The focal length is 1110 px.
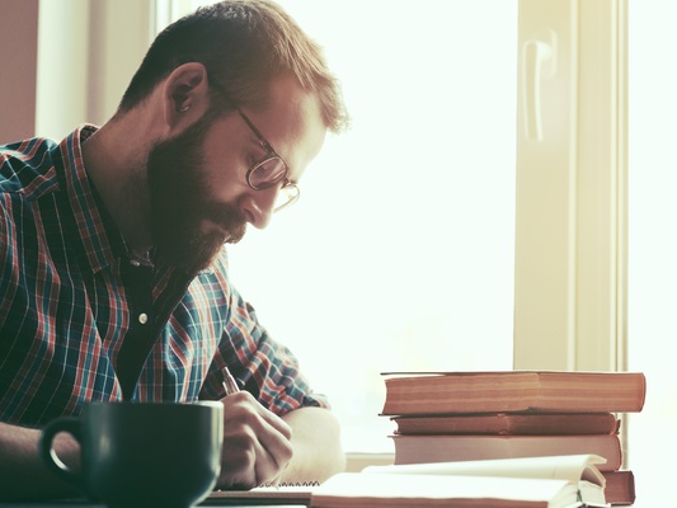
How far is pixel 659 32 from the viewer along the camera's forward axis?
189 centimetres

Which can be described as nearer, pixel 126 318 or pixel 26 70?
pixel 126 318

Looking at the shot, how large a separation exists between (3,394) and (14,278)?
0.48ft

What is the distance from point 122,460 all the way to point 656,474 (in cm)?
131

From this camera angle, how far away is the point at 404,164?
2.00 metres

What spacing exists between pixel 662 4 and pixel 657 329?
559 mm

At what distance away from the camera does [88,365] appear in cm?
140

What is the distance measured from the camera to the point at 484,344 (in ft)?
6.36

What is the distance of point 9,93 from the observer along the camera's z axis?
205 cm

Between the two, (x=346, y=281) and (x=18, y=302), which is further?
(x=346, y=281)

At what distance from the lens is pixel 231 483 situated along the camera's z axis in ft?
3.82

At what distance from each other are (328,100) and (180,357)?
16.5 inches

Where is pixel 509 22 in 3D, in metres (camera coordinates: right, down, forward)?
(0.31, -0.42, 1.99)

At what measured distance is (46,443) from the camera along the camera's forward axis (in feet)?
2.46

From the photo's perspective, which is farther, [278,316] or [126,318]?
[278,316]

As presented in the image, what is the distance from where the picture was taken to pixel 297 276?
2064 millimetres

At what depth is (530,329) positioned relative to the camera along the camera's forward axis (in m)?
1.89

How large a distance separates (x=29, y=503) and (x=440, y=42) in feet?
4.08

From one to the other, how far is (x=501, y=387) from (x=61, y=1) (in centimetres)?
131

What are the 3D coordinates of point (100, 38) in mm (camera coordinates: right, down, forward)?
(-466, -422, 2167)

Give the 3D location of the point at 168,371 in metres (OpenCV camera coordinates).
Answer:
(-0.24, 0.16, 1.53)
